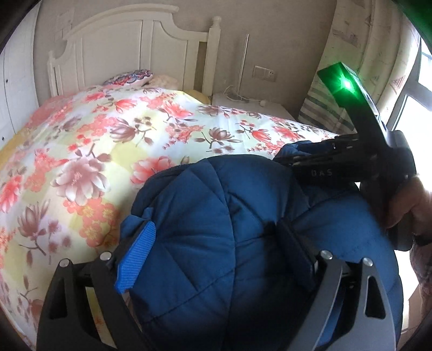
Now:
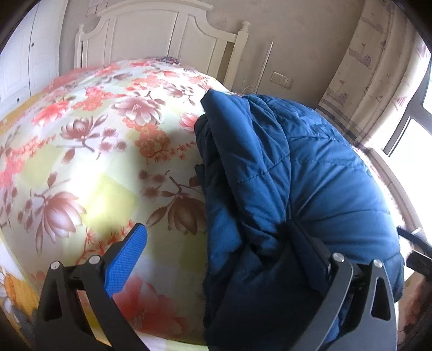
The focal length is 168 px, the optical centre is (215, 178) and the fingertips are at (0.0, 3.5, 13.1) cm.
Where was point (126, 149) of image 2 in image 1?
[72, 246]
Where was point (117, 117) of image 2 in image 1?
[58, 200]
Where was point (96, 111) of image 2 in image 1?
[41, 192]
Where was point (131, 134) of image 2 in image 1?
[74, 223]
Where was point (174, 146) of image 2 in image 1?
[124, 218]
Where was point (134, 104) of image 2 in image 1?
[75, 173]
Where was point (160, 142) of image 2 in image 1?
[108, 220]
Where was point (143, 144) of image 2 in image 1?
[88, 231]
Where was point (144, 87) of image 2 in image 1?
[88, 140]
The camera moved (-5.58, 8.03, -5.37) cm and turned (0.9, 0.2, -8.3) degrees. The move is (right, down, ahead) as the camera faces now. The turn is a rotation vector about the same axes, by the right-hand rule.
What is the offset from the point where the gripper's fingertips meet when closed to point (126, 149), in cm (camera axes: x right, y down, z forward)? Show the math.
Match in image 1: (72, 246)
Lens distortion: too large to triangulate
Depth ≈ 16.5 cm
Right of the camera ≈ -9.9 cm
Down from the camera ≈ -3.1 cm
From the fingertips = (right, down, depth) - fingertips = (-9.9, -3.1, 16.5) - (0.0, 3.5, 13.1) = (-9.9, -6.6, 3.4) cm
Between the fingers? no
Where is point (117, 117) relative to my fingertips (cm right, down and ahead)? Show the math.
Match in image 1: (58, 200)
Lens distortion: too large to triangulate
Depth ≈ 18.0 cm
Right of the camera ≈ -12.7 cm
Down from the camera ≈ -7.9 cm
From the fingertips = (right, down, depth) - fingertips = (-12.7, -7.9, 18.0) - (0.0, 3.5, 13.1) = (-12.7, -11.4, 4.9) cm
Between the fingers? no
